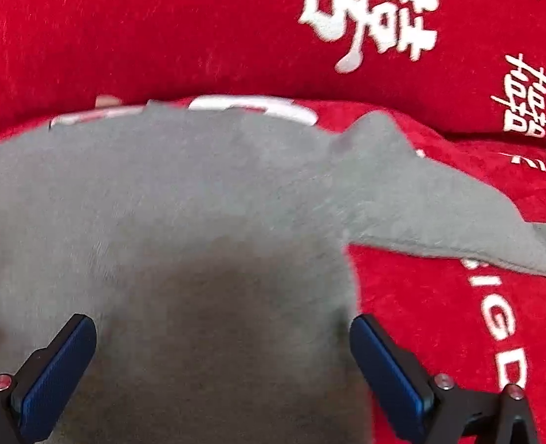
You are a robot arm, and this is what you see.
### At what distance from the camera does the spot at column 431, row 267 appear? Give it in inches. Leave out the unit.
6.9

### Quick one: depth of the spot at column 113, row 208? Give it in inches. Leave out the unit.
6.7

### Figure out whether the spot at column 243, row 89 or the spot at column 353, row 207 is nearer the camera.
spot at column 353, row 207

